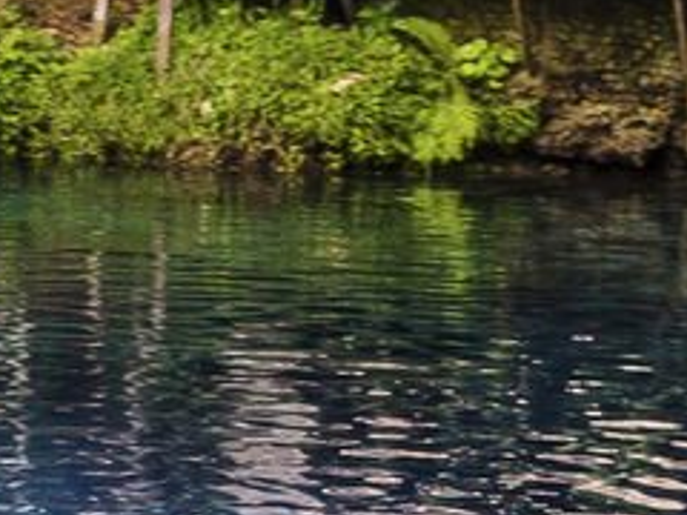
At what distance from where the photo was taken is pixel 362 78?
25443 millimetres

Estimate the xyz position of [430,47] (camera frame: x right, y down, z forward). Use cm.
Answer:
(53, -130, 2562)

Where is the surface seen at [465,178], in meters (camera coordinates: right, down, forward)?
(0.72, -0.47, 24.93)

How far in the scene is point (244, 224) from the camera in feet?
70.9

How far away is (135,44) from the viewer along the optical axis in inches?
1026

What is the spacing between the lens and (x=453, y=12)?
85.2 ft

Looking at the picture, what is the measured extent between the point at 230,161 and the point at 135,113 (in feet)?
2.21

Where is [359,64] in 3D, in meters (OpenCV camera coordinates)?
(0.09, -1.19, 25.52)

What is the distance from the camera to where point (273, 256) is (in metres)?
19.8

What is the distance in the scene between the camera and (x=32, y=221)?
70.5ft

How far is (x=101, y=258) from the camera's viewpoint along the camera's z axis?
19.4m

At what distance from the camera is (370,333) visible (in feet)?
54.0

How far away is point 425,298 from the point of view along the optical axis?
17.8m
